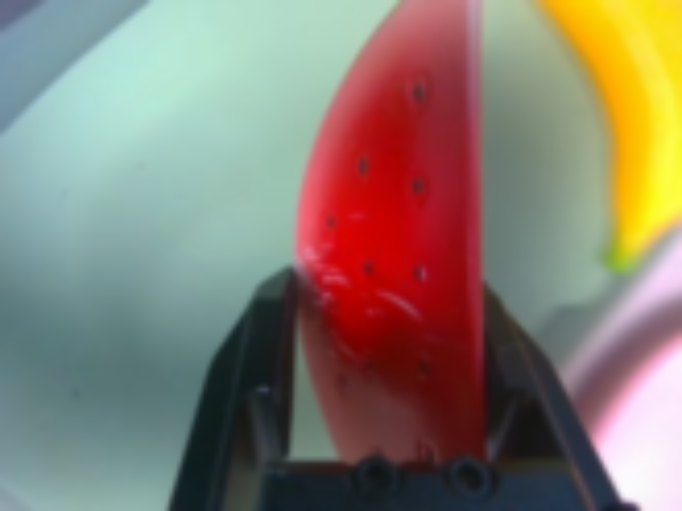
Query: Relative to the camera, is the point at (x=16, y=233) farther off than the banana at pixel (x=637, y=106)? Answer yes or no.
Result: No
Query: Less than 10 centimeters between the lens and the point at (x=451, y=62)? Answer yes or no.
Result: Yes
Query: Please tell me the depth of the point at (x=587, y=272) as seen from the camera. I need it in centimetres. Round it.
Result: 18 centimeters
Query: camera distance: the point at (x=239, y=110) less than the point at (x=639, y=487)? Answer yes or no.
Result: Yes
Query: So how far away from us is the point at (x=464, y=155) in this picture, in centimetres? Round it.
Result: 7 centimeters
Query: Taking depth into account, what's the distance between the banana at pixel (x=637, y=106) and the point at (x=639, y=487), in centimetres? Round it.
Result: 16 centimeters
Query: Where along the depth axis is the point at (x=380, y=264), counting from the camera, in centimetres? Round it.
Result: 9 centimeters
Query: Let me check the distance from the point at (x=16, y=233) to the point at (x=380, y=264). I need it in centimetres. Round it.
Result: 12 centimeters
